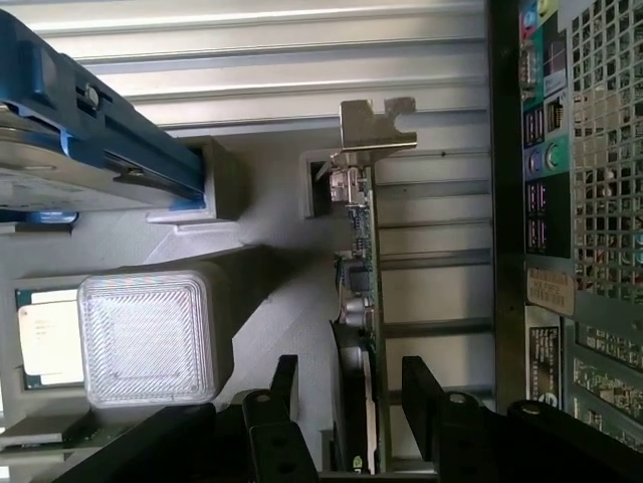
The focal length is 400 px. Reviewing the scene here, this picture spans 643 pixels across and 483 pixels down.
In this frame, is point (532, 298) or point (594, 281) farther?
point (532, 298)

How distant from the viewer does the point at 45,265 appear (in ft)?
0.712

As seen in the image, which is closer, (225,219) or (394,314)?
(225,219)

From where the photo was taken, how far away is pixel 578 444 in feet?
0.266

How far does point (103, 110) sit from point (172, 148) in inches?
1.90

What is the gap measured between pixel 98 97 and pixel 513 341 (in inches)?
8.29

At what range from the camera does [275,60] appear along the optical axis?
222mm

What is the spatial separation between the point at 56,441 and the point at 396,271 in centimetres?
19.6

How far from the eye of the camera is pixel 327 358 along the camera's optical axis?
220 mm

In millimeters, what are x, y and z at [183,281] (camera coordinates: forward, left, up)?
(79, 28, -7)

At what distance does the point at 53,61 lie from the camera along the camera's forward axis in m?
0.077

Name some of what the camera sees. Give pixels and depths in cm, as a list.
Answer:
- gpu (364, 273): 14.7 cm
- grey holder (223, 336): 8.5 cm
- CPU (45, 337): 20.3 cm

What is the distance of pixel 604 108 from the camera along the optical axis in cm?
14.4

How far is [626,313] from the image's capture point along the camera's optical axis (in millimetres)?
138

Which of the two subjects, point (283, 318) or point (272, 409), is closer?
point (272, 409)

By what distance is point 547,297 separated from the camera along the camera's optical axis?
0.186 m

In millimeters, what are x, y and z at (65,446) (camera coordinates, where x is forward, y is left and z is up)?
(195, 127, -100)

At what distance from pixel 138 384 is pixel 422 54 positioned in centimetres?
21.8
